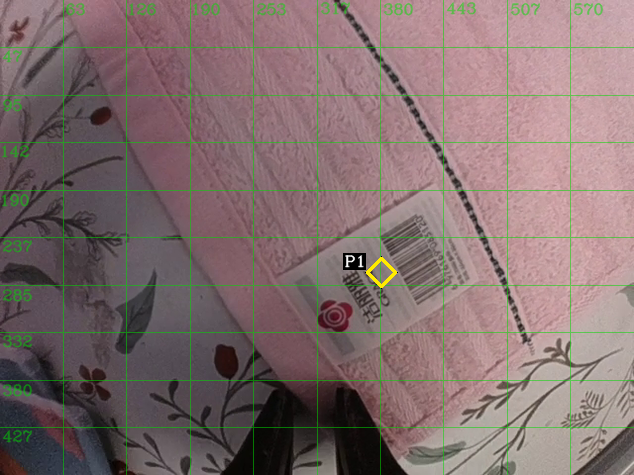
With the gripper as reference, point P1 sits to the right.
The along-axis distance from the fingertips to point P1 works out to 0.015 m.
